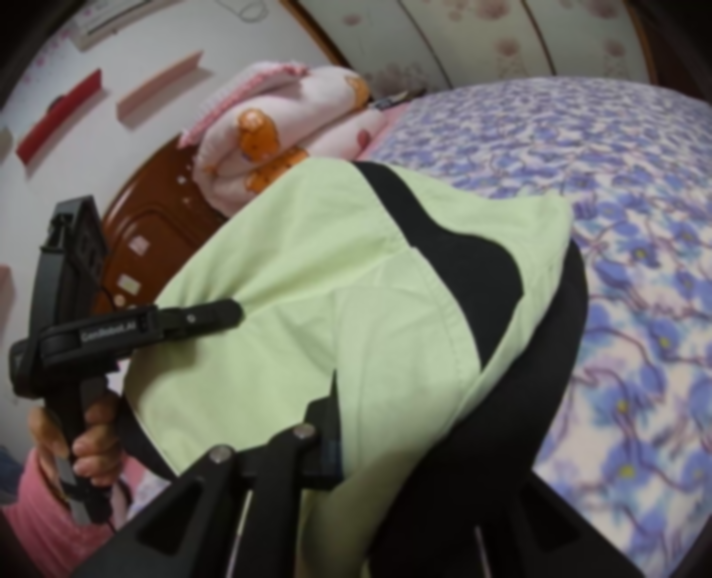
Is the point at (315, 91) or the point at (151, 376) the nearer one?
the point at (151, 376)
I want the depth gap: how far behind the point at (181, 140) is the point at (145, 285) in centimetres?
about 19.4 centimeters
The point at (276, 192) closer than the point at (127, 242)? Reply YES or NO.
YES
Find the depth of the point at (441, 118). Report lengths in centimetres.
about 66.3 centimeters
